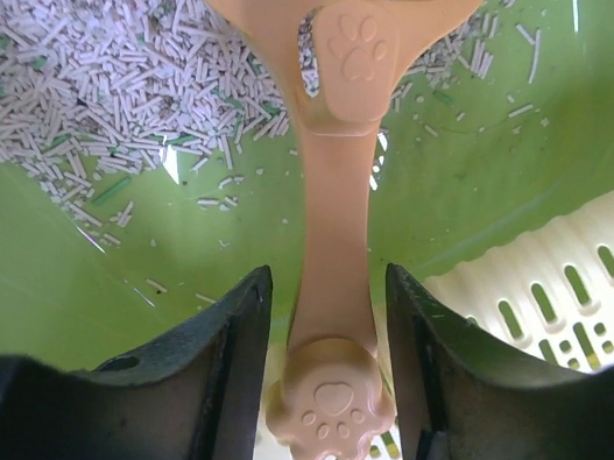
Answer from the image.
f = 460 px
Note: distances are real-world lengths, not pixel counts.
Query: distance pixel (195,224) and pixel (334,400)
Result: ~12.1 cm
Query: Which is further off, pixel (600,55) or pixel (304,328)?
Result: pixel (600,55)
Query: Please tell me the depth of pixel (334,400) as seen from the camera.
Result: ~11.1 cm
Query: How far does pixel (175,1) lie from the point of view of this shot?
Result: ~15.2 cm
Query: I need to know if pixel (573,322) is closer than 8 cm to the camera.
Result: no
